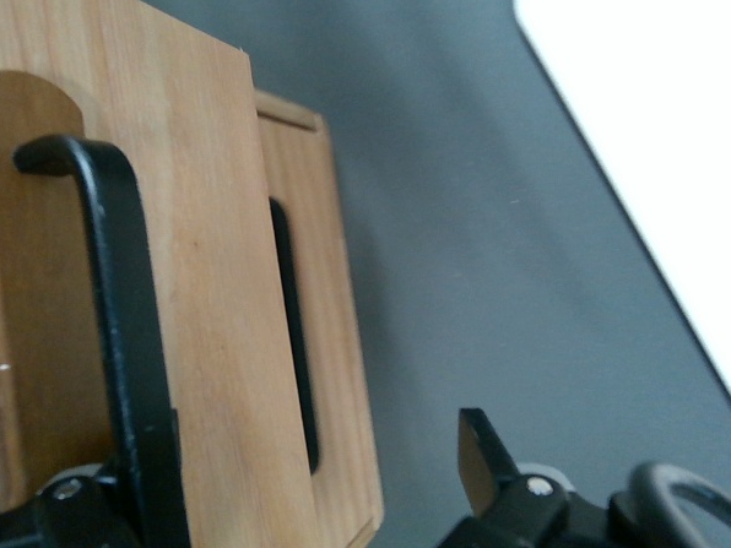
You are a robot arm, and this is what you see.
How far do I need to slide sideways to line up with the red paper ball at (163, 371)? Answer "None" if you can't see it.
None
Is there a handle in this image? Yes or no?
Yes.
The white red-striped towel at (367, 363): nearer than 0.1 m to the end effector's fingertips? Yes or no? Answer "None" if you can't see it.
None
